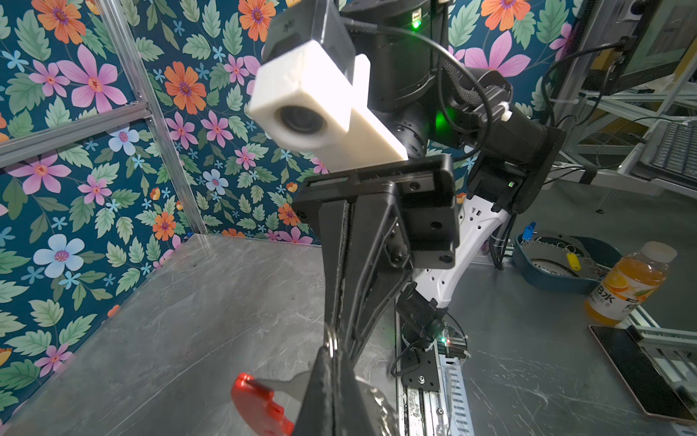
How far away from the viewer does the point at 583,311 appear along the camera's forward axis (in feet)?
1.95

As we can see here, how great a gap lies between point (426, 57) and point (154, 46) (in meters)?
0.75

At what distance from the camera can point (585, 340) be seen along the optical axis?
538 mm

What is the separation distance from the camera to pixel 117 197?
647mm

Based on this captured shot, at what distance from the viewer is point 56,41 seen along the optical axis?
499mm

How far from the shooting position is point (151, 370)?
518 mm

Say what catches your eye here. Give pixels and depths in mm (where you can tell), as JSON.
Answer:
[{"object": "orange drink bottle", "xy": [625, 287]}, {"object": "blue tray", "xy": [558, 279], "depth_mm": 609}, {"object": "silver ring", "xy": [332, 341]}]

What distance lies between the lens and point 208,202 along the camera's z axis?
872mm

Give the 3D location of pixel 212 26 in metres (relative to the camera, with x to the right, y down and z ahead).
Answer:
(-0.284, -0.425, 0.567)

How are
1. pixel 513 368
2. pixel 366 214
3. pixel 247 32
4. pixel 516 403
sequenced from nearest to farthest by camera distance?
pixel 366 214
pixel 516 403
pixel 513 368
pixel 247 32

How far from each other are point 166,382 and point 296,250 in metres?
0.43

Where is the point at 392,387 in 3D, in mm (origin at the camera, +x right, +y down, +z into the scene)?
(115, 309, 480)

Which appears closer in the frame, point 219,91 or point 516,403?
point 516,403

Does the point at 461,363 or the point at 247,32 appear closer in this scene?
the point at 461,363

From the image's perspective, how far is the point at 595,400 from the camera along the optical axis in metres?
0.45

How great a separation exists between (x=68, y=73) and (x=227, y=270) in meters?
0.55

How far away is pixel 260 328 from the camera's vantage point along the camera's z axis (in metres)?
0.59

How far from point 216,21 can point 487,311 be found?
2.998ft
